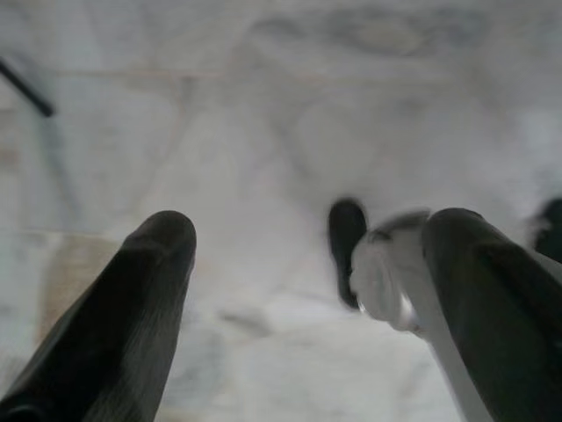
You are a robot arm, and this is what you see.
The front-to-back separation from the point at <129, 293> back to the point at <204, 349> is 60 cm.
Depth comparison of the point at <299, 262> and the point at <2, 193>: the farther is the point at <2, 193>.
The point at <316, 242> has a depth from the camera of 62 cm.
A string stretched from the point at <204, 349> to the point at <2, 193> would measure 52 cm.
